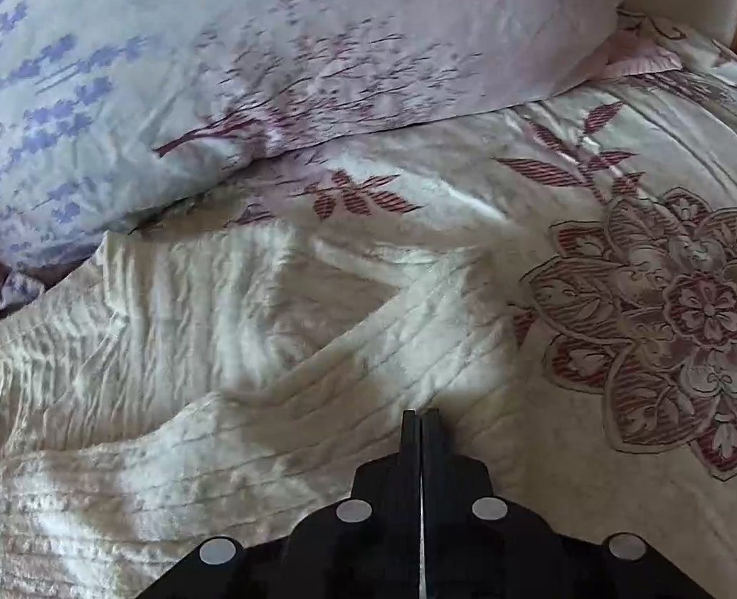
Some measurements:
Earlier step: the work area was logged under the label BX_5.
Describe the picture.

A closed black gripper is over a cream cable-knit garment lying on a floral bedspread, with a flower-patterned pillow behind it.

Range to the sweater at 173,420? No need to be exact.

Looks like 130 mm.

I'm wondering how far the sweater at 173,420 is from the surface at 432,114. No need to be exact.

It's about 169 mm.

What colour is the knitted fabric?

The knitted fabric is cream.

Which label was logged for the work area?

The work area was logged as BX_5.

From the surface at 482,129, how far is the surface at 397,179? No need to be exact.

The distance is about 54 mm.

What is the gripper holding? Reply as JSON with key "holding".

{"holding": null}

Depth to the surface at 415,372, please. No need to be exact.

It's roughly 124 mm from the lens.

